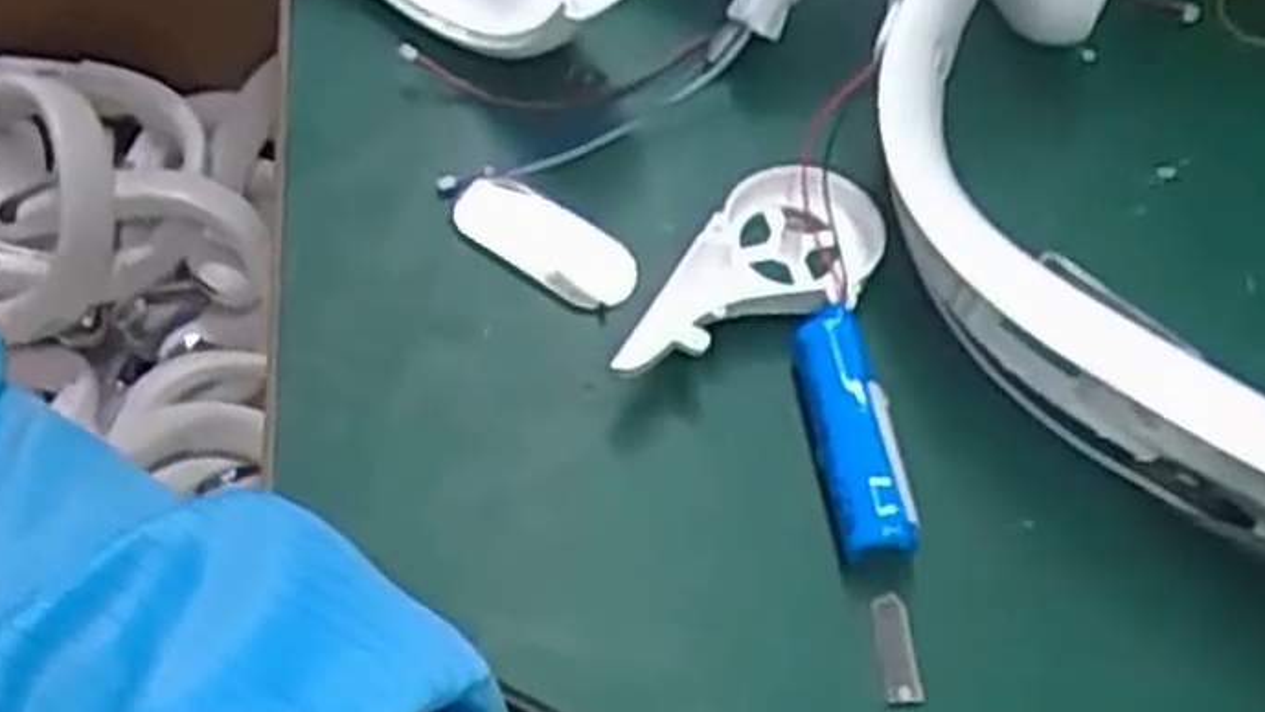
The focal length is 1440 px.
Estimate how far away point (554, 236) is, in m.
0.43
